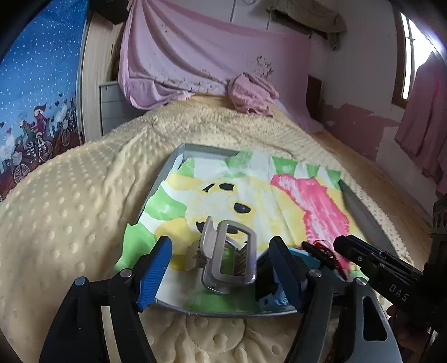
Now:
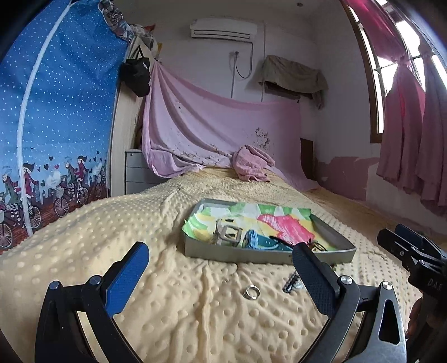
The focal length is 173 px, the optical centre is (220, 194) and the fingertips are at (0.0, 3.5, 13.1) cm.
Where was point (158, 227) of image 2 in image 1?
[91, 228]
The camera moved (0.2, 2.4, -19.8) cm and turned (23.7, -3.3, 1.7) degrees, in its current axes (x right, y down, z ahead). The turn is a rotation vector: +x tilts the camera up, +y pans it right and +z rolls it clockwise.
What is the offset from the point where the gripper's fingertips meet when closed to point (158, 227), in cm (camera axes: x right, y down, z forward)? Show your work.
Match in image 1: (91, 228)
Lens distortion: large, but it has little effect on this depth
With the camera's turn undone = (91, 228) rotated by (-23.7, 3.3, -1.7) degrees = (85, 315)
Shift in y = 315 − 227 = 88 px
Pixels from centre = 315 − 194 = 121 px
Depth = (focal length × move down − pixels from centre × move ahead) ÷ shift = (173 × 2.4 − 121 × (-19.8)) ÷ 88 = (415.2 − (-2395.8)) ÷ 88 = 2811 ÷ 88 = 31.9 cm
Right of the camera ≈ -12.3 cm
Down from the camera ≈ 6.5 cm
From the fingertips = (right, down, depth) − fingertips = (-12.3, 6.5, 31.9) − (0.0, 3.5, 13.1) = (-12.3, 3.0, 18.8) cm
Is that point where the fingertips would close? no
